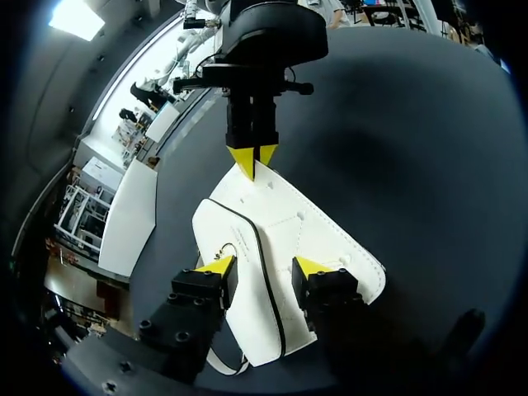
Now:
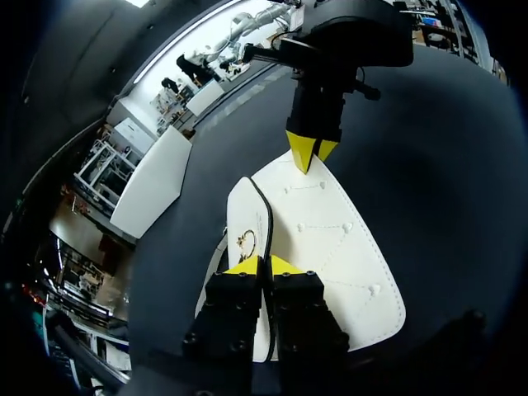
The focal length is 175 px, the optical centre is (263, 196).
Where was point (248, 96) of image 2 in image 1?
[201, 114]
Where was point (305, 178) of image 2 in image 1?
[254, 184]
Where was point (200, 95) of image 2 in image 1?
[158, 120]
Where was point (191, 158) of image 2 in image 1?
[159, 186]
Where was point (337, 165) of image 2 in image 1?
[287, 165]
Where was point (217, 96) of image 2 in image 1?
[173, 119]
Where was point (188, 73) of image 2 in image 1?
[143, 99]
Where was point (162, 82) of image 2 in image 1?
[120, 114]
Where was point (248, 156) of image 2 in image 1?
[208, 174]
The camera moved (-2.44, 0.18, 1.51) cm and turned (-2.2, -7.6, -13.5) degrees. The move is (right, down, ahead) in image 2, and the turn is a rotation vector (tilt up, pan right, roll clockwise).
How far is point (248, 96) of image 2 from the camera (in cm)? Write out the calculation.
Same point in image 1: (201, 114)
Lens distortion: too large to triangulate
Estimated depth ~ 70.3 cm
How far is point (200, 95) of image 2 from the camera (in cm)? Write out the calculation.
Same point in image 1: (158, 120)
Lens distortion: too large to triangulate
Estimated depth ~ 130.7 cm
